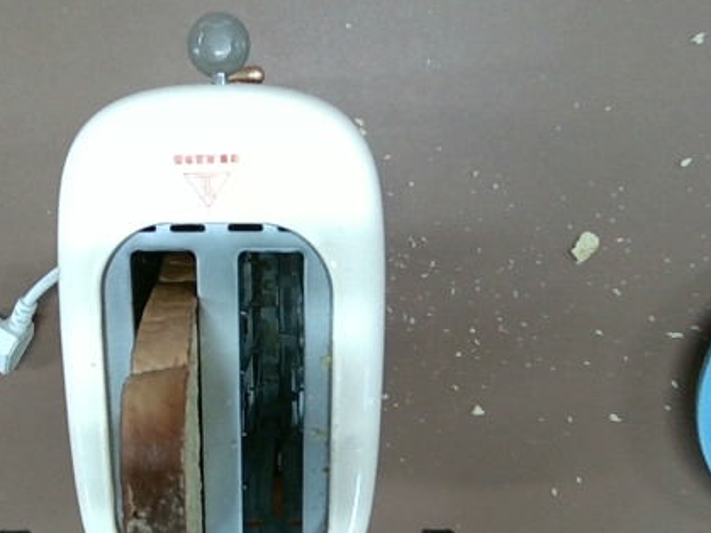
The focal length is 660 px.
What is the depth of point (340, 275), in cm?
24.9
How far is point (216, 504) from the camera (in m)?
0.277
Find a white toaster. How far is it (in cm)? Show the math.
Location: (218, 221)
Edge pixels: (62, 319), (382, 307)
Size in pixels = sqrt((382 - 62)^2 + (319 - 307)^2) = 320 px
Real size ≈ 12.5 cm
Distance from the camera = focal length * real size / size in pixels = 660 * 12.5 / 320 = 25.8 cm
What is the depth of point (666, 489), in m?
0.438
